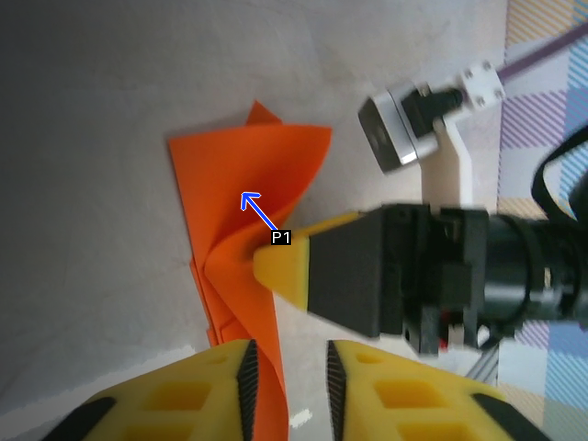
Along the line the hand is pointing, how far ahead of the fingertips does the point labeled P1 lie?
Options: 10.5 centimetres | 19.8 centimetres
10.5 centimetres
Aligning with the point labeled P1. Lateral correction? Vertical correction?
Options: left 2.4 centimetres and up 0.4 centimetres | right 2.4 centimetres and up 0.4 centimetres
left 2.4 centimetres and up 0.4 centimetres
